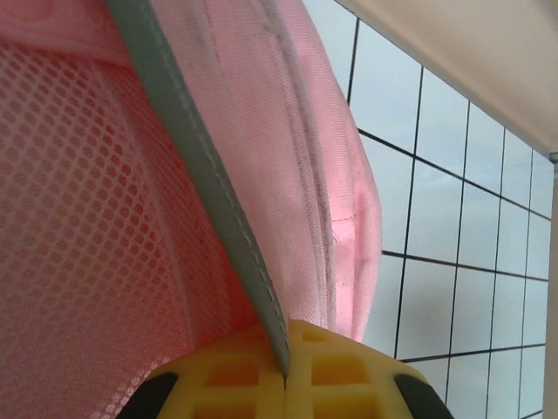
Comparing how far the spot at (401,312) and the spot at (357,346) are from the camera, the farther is the spot at (401,312).
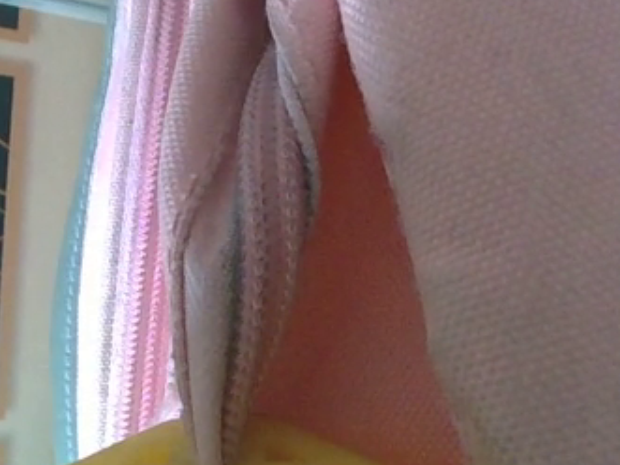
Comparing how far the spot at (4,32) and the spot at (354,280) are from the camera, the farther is the spot at (4,32).
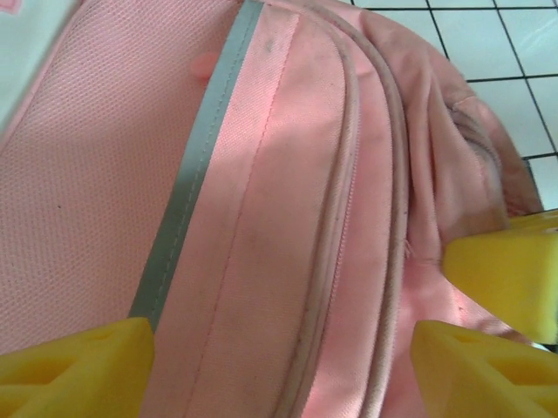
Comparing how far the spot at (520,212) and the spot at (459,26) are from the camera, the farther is the spot at (459,26).
